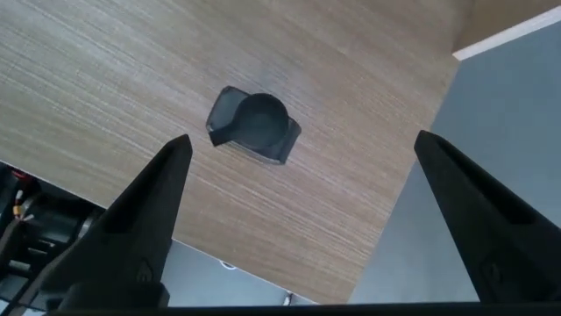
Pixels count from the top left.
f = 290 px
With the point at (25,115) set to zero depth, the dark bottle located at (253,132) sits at -9.6 cm.
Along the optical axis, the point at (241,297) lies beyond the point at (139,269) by 100.3 cm.
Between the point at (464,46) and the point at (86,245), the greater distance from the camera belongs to the point at (464,46).
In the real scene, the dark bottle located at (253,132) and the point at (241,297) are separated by 107.7 cm, point to point.
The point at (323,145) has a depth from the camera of 32.4 cm.
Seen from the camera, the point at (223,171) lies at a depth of 29.8 cm.
